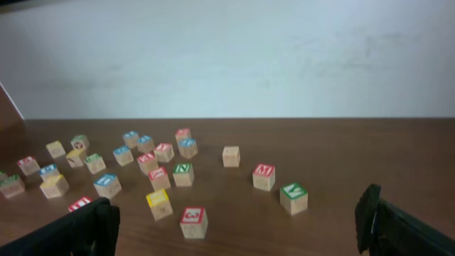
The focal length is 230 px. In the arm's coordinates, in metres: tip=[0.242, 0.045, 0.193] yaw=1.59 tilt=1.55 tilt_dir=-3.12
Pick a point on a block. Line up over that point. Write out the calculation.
Block: at (293, 192)
Spot straight below the gripper: below the image
Offset right in the image ≈ 0.077 m
Offset up in the image ≈ 0.195 m
Image right, in the arm's axes = (cos(yaw), sin(yaw)) = (cos(1.59), sin(1.59)) = (-0.019, 1.000)
Image up, in the arm's axes = (-sin(yaw), cos(yaw)) = (-1.000, -0.019)
Move = offset right × image right + offset up × image up = 0.077 × (-0.019, 1.000) + 0.195 × (-1.000, -0.019) = (-0.196, 0.073) m
New position = tip + move = (0.242, 0.045) + (-0.196, 0.073) = (0.046, 0.118) m
Length of the move = √((-0.196)² + 0.073²) = 0.209 m
Already lined up (within 0.02 m)? 0.209 ≥ 0.02, so no
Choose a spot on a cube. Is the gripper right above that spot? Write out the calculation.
Cube: at (158, 202)
Spot straight below the gripper: below the image
Offset right in the image ≈ -0.128 m
Offset up in the image ≈ 0.201 m
Image right, in the arm's axes = (cos(yaw), sin(yaw)) = (cos(1.59), sin(1.59)) = (-0.019, 1.000)
Image up, in the arm's axes = (-sin(yaw), cos(yaw)) = (-1.000, -0.019)
Move = offset right × image right + offset up × image up = -0.128 × (-0.019, 1.000) + 0.201 × (-1.000, -0.019) = (-0.199, -0.132) m
New position = tip + move = (0.242, 0.045) + (-0.199, -0.132) = (0.043, -0.087) m
Length of the move = √((-0.199)² + (-0.132)²) = 0.239 m
Lined up (within 0.02 m)? 0.239 ≥ 0.02, so no
